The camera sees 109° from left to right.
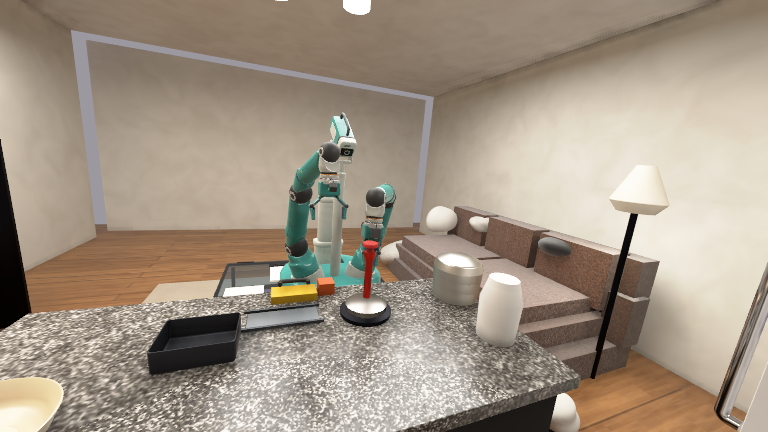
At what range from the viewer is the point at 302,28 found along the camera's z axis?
298.5cm

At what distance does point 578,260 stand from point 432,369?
2170mm

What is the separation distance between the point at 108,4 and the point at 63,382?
390.6 centimetres

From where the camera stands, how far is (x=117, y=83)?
4.106 meters

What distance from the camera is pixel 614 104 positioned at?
2595mm

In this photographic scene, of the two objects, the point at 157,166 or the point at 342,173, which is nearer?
the point at 342,173

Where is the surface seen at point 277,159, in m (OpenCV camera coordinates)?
(-1.936, -1.027, 5.091)

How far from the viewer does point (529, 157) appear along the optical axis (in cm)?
345.7

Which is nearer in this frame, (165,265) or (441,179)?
(165,265)

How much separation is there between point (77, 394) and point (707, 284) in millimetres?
3324

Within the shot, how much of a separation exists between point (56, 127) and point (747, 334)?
18.355 feet

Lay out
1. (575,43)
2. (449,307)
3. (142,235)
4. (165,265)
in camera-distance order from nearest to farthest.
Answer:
(449,307), (575,43), (165,265), (142,235)

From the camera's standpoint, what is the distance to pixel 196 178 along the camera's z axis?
470.7cm

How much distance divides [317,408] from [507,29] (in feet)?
10.689

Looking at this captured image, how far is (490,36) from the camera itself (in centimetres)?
281.2

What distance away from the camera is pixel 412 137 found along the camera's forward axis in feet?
19.478

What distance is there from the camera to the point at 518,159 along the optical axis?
361.2 centimetres

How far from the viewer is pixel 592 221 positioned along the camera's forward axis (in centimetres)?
277.0

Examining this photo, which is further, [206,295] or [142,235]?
[142,235]

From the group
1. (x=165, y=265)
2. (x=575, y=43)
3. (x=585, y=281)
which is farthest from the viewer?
(x=165, y=265)

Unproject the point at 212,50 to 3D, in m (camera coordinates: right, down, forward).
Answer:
(-2.394, -2.310, 3.909)

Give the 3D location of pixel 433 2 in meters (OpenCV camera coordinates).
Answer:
(0.407, -1.756, 2.303)

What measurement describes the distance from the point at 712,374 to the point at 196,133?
255.50 inches
